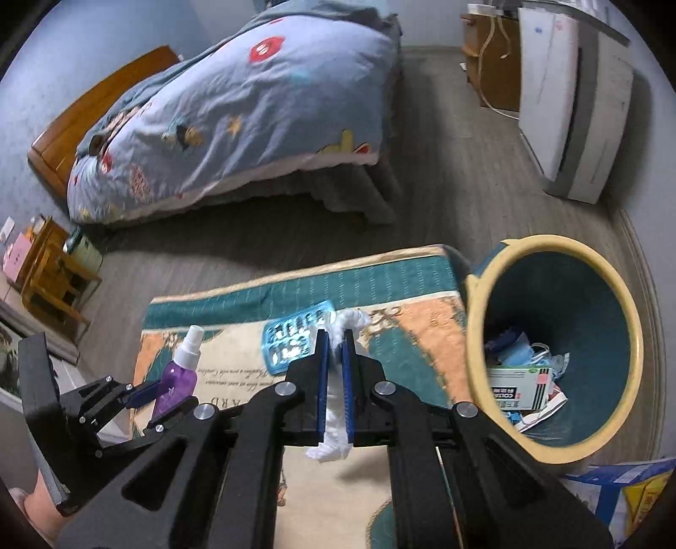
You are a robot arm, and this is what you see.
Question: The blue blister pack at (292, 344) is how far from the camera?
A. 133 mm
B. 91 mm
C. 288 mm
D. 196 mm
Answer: C

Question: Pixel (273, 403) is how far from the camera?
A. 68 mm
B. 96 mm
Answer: A

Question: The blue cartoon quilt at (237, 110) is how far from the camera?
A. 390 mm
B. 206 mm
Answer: A

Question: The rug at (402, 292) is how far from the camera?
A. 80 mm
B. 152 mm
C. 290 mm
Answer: C

